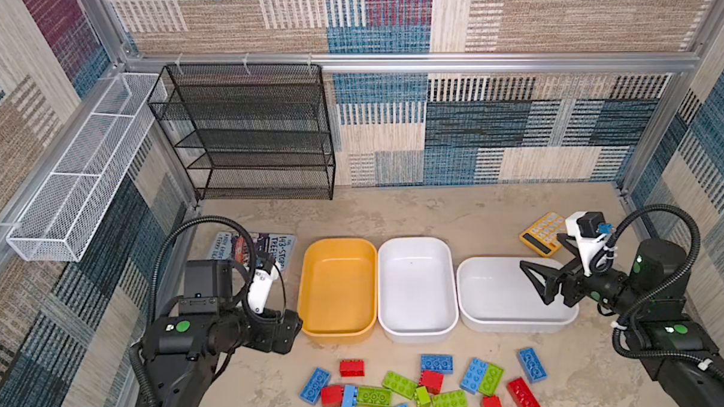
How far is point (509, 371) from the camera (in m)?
0.904
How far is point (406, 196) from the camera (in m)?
1.224
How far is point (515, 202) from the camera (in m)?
1.222
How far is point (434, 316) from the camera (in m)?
0.982
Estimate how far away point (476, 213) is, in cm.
118.8
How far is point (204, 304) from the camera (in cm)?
58.2
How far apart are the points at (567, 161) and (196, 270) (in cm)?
100.8
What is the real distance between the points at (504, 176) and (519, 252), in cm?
26.0
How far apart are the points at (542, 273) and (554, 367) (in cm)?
31.0
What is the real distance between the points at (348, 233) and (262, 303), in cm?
47.2
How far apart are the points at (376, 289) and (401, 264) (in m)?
0.141
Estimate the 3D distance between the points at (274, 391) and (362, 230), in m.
0.439
